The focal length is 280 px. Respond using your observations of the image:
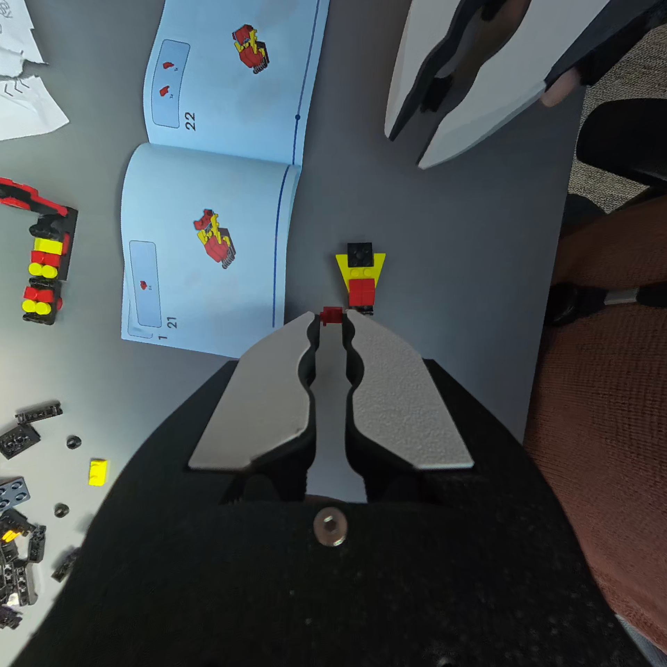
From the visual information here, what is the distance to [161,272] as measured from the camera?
17.6 cm

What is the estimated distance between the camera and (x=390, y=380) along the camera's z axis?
8.6 centimetres

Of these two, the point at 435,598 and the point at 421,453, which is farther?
the point at 421,453

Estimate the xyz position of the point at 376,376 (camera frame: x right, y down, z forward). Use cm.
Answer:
(1.4, 1.4, 8.8)

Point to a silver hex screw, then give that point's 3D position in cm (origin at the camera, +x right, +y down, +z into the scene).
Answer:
(330,526), at (-0.1, 3.6, 5.2)

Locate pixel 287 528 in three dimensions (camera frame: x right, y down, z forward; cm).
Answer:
(-0.8, 3.4, 4.9)

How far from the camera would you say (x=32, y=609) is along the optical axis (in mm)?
193

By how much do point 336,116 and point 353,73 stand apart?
1.19 inches

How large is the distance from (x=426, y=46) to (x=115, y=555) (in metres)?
0.201

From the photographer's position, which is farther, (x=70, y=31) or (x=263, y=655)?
(x=70, y=31)

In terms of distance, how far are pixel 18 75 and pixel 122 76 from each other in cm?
6.5

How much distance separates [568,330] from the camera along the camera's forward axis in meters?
0.188

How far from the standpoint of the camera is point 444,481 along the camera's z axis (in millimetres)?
60

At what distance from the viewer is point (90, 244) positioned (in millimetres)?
189

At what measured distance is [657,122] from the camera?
294mm

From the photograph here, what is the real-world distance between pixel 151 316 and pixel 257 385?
0.463 ft

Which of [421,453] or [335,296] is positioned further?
[335,296]

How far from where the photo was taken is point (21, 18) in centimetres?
17.1
